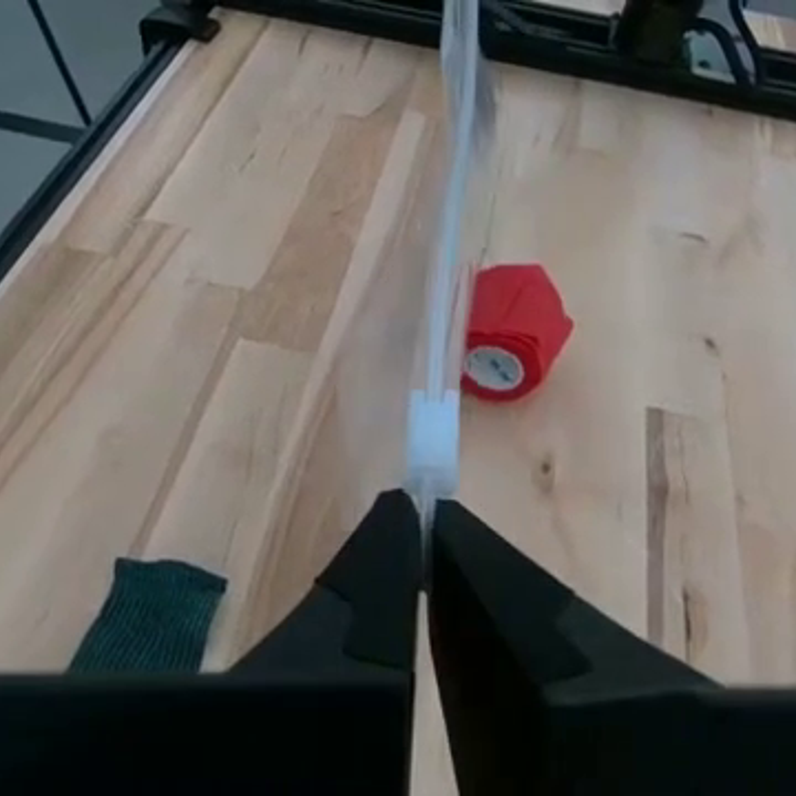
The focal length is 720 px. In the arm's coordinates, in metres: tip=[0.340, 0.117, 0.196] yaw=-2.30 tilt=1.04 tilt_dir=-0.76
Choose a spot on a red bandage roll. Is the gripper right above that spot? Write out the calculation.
Red bandage roll: pixel (516, 332)
Where the gripper would land: (364, 793)
Error right in the image: about 0.070 m
Error up in the image: about 0.183 m
Image right, in the arm's axes = (cos(yaw), sin(yaw)) = (cos(-2.30), sin(-2.30)) = (-0.666, -0.746)
Image up, in the arm's axes = (-sin(yaw), cos(yaw)) = (0.746, -0.666)
Move = error right * image right + error up * image up = 0.070 * (-0.666, -0.746) + 0.183 * (0.746, -0.666) = (0.090, -0.174) m
New position = tip + move = (0.340, 0.117) + (0.090, -0.174) = (0.430, -0.057) m
Length of the move = sqrt(0.090^2 + (-0.174)^2) = 0.196 m
Lined up (within 0.02 m)? 0.196 >= 0.02, so no
